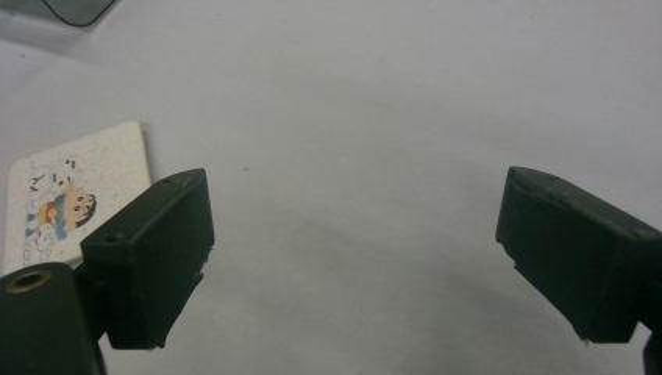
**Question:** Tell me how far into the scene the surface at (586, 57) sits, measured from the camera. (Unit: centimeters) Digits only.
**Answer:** 15.6

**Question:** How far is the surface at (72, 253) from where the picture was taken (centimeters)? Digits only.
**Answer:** 12.4

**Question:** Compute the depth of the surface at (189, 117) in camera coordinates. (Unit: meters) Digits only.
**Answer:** 0.157

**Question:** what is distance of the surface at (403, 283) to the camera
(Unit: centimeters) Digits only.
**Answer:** 11.6

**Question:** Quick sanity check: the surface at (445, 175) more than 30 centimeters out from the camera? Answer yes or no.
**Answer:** No.

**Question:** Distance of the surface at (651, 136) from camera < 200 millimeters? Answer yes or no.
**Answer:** Yes.

